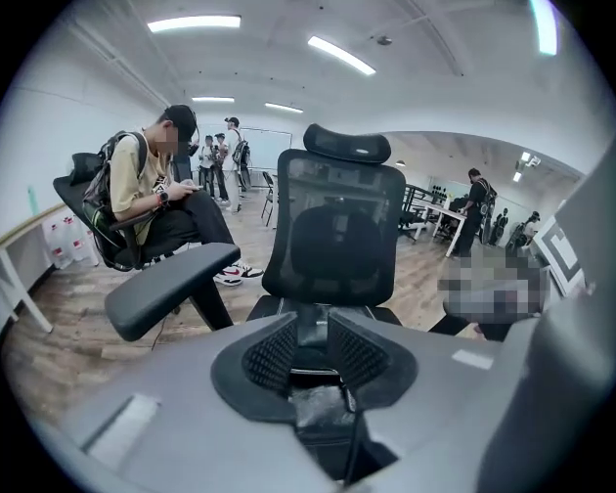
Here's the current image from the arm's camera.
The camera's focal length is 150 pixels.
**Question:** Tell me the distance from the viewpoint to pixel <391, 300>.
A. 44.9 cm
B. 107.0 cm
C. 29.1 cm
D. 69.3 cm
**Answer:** B

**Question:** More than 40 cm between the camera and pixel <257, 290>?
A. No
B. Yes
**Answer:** B

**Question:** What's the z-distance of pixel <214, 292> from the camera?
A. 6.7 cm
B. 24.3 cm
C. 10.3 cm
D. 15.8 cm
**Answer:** B

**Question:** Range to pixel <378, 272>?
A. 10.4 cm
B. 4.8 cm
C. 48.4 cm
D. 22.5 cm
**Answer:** C

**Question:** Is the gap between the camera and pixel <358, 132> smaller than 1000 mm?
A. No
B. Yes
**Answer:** A

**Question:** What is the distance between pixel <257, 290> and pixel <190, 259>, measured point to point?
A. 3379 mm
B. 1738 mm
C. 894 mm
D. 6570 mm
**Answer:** C

